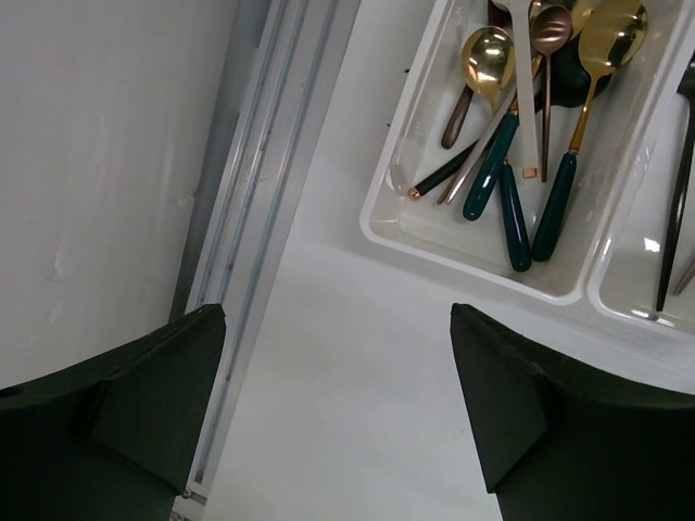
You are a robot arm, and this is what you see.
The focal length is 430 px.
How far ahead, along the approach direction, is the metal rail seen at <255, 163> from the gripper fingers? 10.4 in.
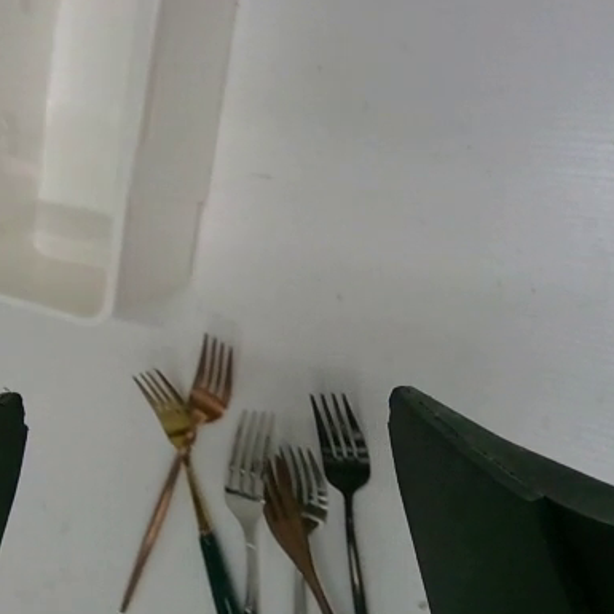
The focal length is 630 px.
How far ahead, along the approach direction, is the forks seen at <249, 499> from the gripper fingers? 2.9 in.
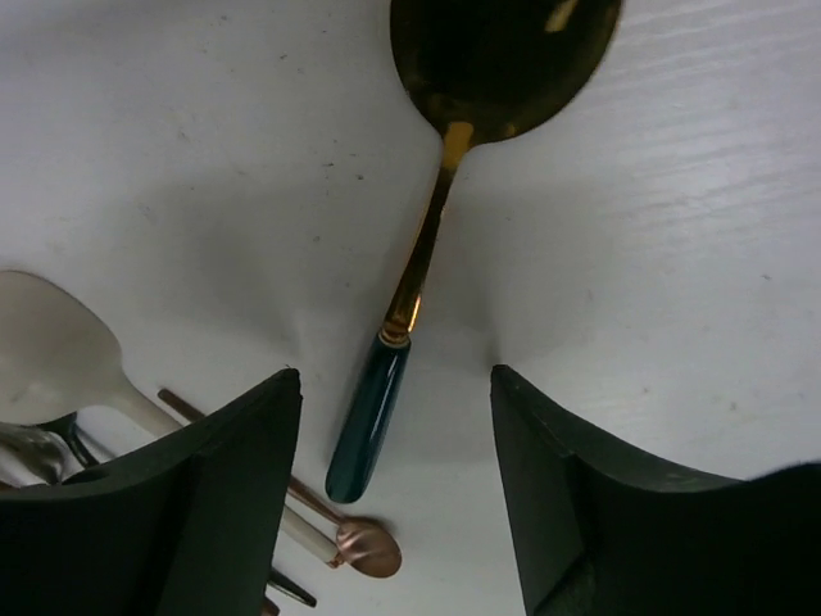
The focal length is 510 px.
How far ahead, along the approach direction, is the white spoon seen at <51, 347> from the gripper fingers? 0.3 in.
